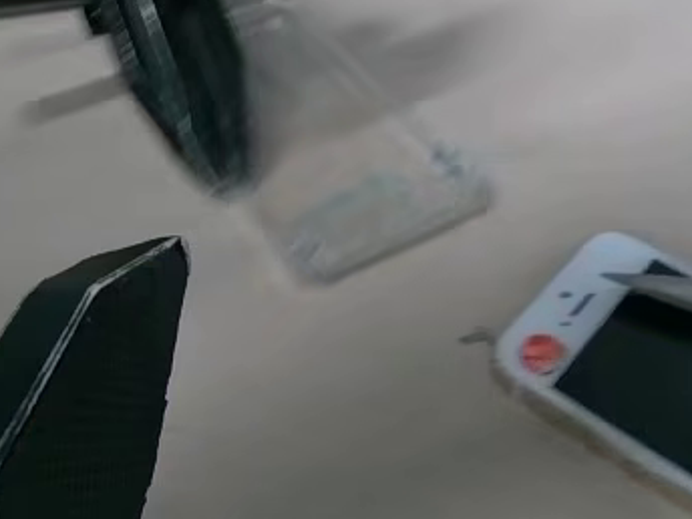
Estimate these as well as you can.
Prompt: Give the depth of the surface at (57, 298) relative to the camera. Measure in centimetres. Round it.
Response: Approximately 8 cm

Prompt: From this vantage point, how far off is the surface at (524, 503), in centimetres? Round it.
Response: Approximately 16 cm

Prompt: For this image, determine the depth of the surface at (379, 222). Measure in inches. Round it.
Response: Approximately 8 in

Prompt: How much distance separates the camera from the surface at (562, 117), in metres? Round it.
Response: Approximately 0.24 m

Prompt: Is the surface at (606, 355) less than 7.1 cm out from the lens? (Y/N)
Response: N

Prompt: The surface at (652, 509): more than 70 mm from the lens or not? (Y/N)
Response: Y

